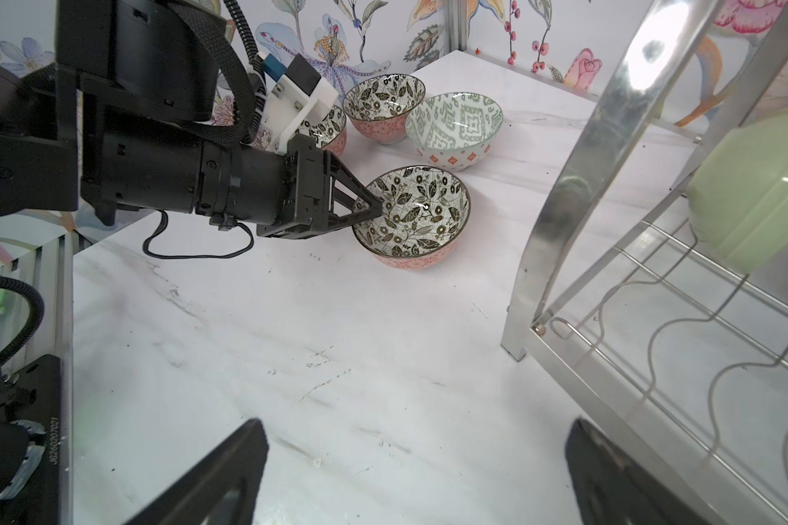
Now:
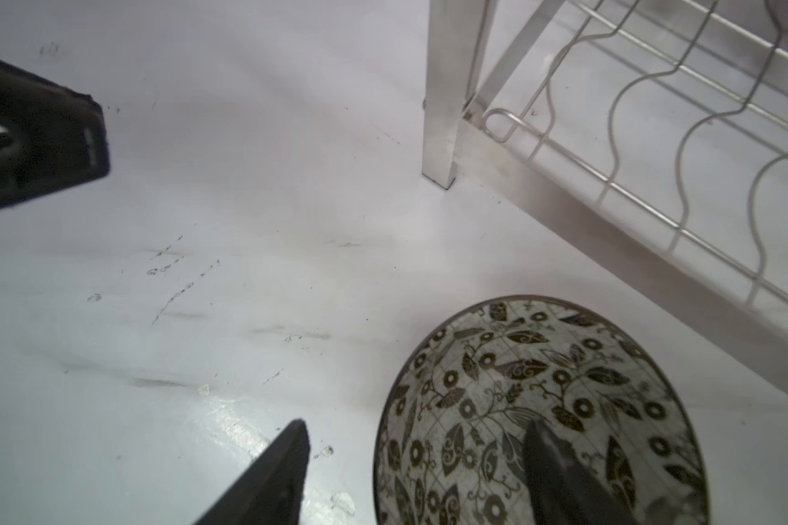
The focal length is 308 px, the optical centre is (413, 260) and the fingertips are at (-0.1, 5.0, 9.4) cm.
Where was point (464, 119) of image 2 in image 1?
[532, 328]
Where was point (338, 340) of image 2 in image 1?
[416, 457]
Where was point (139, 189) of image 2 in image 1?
[316, 308]
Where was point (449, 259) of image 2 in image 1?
[511, 417]
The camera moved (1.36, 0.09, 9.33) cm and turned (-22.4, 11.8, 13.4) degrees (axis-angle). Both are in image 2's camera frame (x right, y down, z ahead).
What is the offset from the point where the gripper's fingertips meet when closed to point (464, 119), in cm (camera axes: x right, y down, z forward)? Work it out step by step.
Same point in image 1: (532, 328)
Lens distortion: small, but non-square pixels can throw off triangulation
Depth by eye ≈ 12.8 cm
Right of the camera ≈ 2.1 cm
Down from the camera ≈ -5.5 cm
From the fingertips = (right, down, depth) − fingertips = (2.1, -5.5, 12.8) − (-0.1, 5.0, 9.4) = (2.2, -10.5, 3.4) cm
Is that point where the fingertips would close? no
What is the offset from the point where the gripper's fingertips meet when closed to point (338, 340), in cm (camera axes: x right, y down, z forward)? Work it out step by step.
Same point in image 1: (416, 457)
Lens distortion: small, but non-square pixels can throw off triangulation
Depth by eye ≈ 17.5 cm
Right of the camera ≈ -4.3 cm
Down from the camera ≈ 4.3 cm
From the fingertips = (right, down, depth) − fingertips = (-4.3, 4.3, 17.5) − (-0.1, 5.0, 9.4) = (-4.2, -0.7, 8.1) cm
Is that point where the fingertips would close? no
